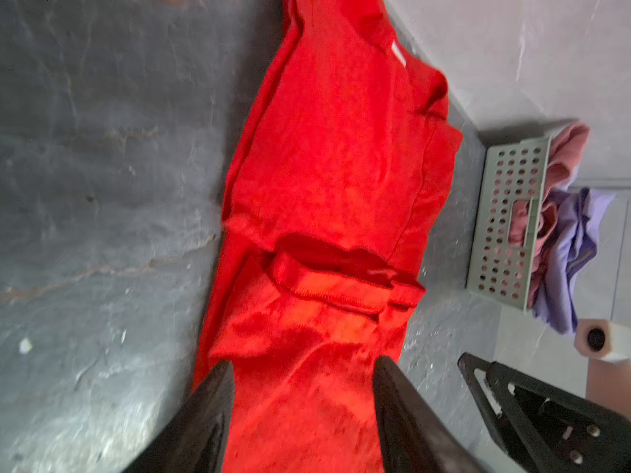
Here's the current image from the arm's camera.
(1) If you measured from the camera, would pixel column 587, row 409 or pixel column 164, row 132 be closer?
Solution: Pixel column 164, row 132
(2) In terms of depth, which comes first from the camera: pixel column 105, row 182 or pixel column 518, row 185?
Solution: Pixel column 105, row 182
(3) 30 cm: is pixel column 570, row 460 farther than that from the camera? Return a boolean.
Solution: False
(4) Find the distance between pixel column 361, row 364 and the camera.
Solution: 24.1 cm
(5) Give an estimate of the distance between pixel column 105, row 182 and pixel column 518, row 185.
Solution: 51.0 cm
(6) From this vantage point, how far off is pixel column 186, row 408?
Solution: 6.9 cm
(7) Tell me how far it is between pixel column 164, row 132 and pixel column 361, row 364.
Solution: 22.3 cm
